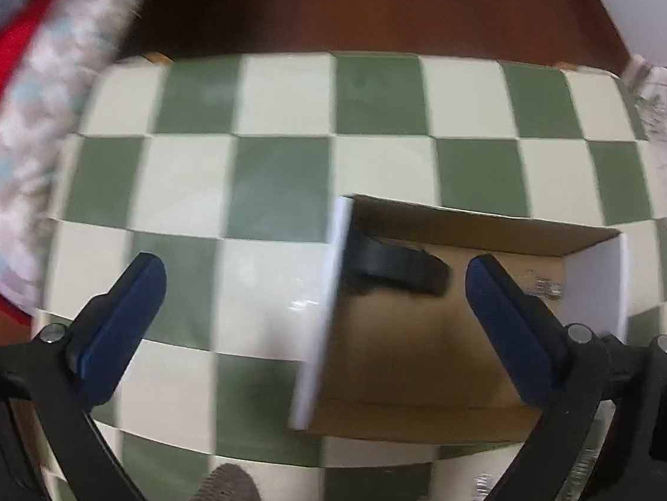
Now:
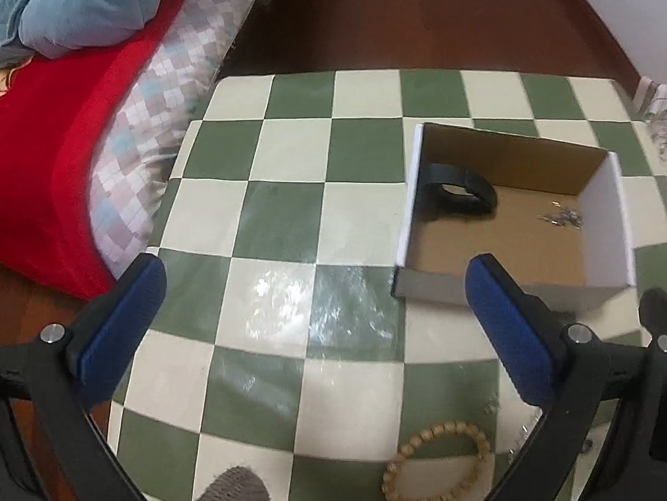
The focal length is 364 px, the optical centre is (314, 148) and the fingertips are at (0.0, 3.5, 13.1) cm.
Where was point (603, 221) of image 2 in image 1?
[593, 294]
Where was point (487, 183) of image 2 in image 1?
[439, 262]
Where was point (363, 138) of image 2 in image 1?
[276, 167]
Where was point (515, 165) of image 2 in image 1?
[480, 233]
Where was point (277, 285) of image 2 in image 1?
[169, 371]
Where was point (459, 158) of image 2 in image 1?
[401, 230]
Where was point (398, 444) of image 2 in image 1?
out of view
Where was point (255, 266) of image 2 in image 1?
[144, 346]
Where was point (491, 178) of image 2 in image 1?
[449, 243]
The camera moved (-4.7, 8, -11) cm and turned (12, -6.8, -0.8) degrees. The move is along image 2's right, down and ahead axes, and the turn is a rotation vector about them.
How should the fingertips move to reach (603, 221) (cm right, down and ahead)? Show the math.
Same point in image 1: (593, 294)
Lens distortion: too large to triangulate
Depth by eye ≈ 22.9 cm
Right of the camera ≈ 24.1 cm
Down from the camera ≈ 6.0 cm
From the fingertips = (right, down, depth) - fingertips = (24.1, 6.0, 22.9) - (0.0, 3.5, 13.1) = (24.1, 2.5, 9.8) cm
Is that point where the fingertips would close? no
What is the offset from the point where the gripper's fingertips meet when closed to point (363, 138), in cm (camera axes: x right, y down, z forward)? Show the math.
Same point in image 1: (276, 167)
Lens distortion: small
With the camera's turn undone = (276, 167) rotated by (-12, 6.8, 0.8) degrees = (318, 245)
Shift in y = 245 - 138 = 107 px
Pixels from centre = 245 - 148 = 97 px
Depth = (focal length · move down - pixels from centre · move ahead) / shift = (364 · 8 - 97 · (-11)) / 107 = (2912 - (-1067)) / 107 = 3979 / 107 = 37.2 cm
Right of the camera = (x - centre x) · depth / focal length = (363 - 314) · 37.2 / 364 = 5.0 cm
Down from the camera = (y - centre y) · depth / focal length = (138 - 148) · 37.2 / 364 = -1.0 cm
From the fingertips = (right, down, depth) - fingertips = (5.0, -1.0, 37.2) - (0.0, 3.5, 13.1) = (5.0, -4.5, 24.1) cm
Is that point where the fingertips would close? no
